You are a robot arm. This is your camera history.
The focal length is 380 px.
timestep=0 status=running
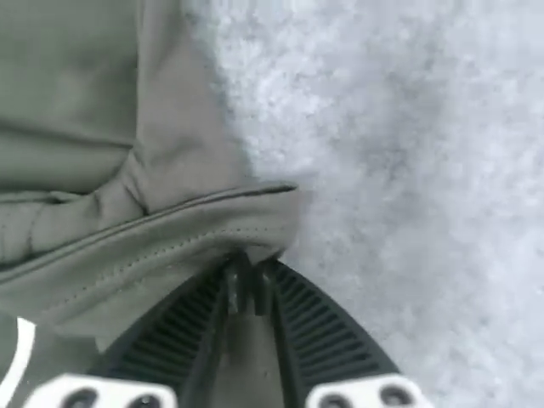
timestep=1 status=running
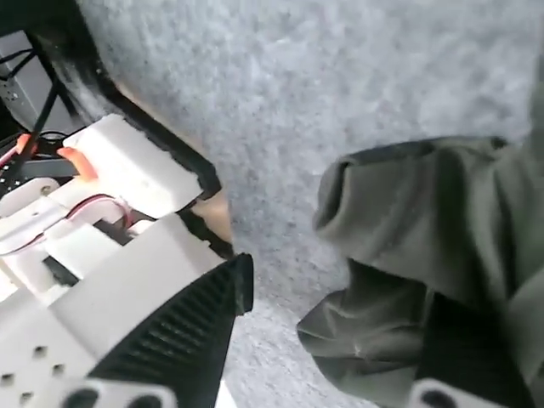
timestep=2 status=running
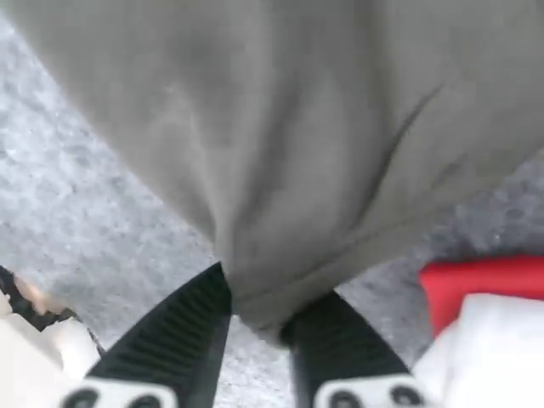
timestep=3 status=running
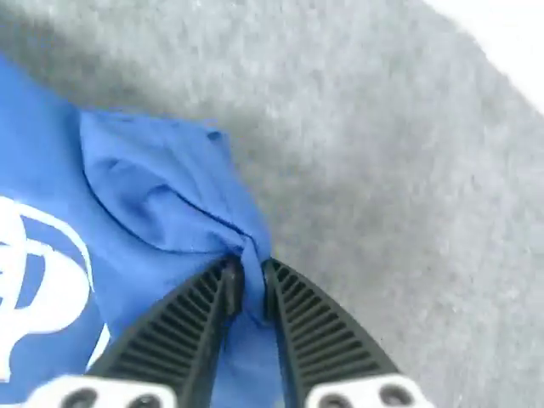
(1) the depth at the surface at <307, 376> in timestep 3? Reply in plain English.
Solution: Somewhere near 0.083 m.
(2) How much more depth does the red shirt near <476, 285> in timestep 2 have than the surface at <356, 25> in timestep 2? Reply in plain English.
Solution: About 0.027 m further away.
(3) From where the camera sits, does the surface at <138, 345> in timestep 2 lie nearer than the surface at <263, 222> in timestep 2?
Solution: Yes.
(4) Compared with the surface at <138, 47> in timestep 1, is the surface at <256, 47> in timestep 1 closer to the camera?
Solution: Yes.
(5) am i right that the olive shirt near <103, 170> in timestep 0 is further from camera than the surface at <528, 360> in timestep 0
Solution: No.
